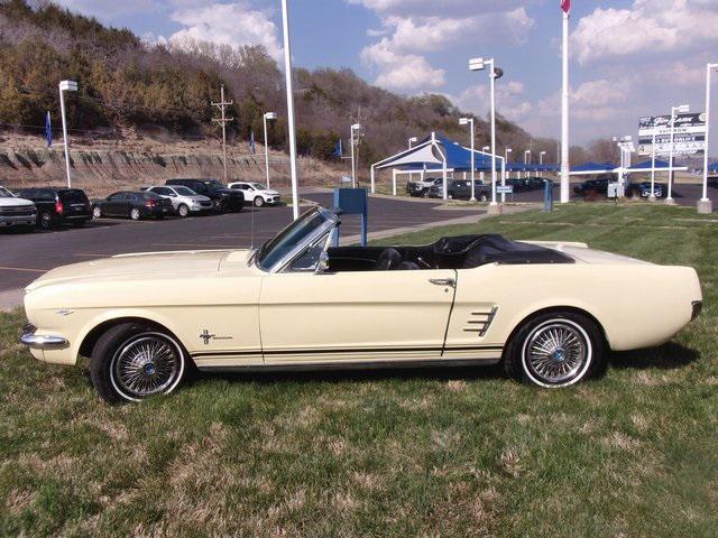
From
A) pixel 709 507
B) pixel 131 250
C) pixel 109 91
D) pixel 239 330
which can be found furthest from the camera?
pixel 109 91

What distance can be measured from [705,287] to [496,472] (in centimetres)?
596

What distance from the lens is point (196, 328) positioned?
448cm

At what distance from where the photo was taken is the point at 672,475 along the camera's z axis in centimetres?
339

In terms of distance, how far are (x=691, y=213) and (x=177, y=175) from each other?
51.5 meters

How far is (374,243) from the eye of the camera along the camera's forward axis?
15.1 m

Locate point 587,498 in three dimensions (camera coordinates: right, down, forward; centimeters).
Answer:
(108, 109, 317)

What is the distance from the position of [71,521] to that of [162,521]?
41 cm

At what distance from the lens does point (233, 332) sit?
4488 mm

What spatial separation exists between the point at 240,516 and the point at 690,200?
4555cm

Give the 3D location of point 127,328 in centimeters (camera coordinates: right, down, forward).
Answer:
(-155, 40, 447)

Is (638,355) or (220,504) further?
(638,355)

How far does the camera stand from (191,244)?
17688 mm

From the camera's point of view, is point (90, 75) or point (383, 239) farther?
point (90, 75)

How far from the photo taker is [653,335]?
15.5 feet

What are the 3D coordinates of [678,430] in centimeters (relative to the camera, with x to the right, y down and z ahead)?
(187, 95, 391)

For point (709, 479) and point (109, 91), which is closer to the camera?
point (709, 479)

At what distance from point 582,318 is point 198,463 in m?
2.73

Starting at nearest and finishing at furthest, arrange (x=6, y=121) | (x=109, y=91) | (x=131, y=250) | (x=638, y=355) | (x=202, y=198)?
1. (x=638, y=355)
2. (x=131, y=250)
3. (x=202, y=198)
4. (x=6, y=121)
5. (x=109, y=91)

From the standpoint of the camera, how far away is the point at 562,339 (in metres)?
4.66

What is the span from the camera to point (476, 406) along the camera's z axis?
172 inches

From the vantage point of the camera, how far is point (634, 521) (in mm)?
2959

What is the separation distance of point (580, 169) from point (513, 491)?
71.4m
